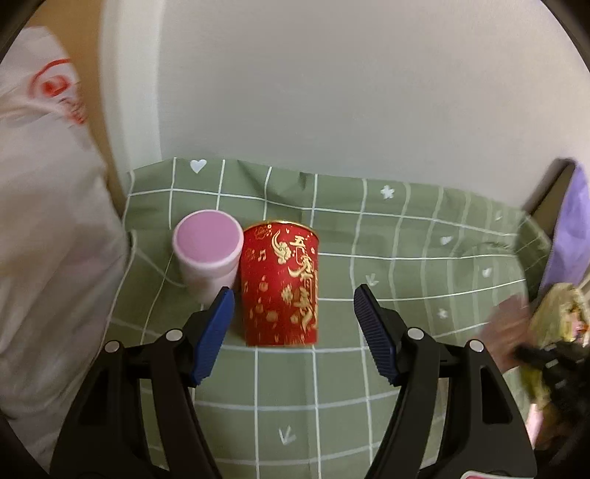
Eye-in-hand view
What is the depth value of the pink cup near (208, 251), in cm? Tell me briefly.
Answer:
The z-distance from the camera to the pink cup near (208, 251) is 14 cm.
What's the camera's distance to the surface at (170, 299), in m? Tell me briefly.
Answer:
The distance between the lens and the surface at (170, 299) is 0.17 m.
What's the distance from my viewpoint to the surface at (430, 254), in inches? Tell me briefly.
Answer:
The surface at (430, 254) lies at roughly 9 in from the camera.
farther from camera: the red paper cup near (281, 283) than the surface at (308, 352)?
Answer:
no
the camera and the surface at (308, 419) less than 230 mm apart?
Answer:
yes
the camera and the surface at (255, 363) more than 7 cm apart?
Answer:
yes
